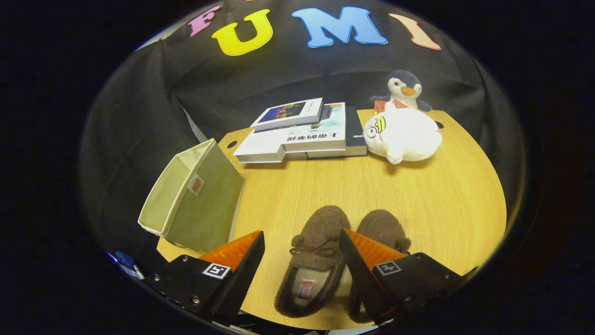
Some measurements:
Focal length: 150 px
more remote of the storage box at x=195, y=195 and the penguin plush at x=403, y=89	the penguin plush
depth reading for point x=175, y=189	33.8 centimetres
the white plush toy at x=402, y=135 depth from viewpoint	26.1 centimetres
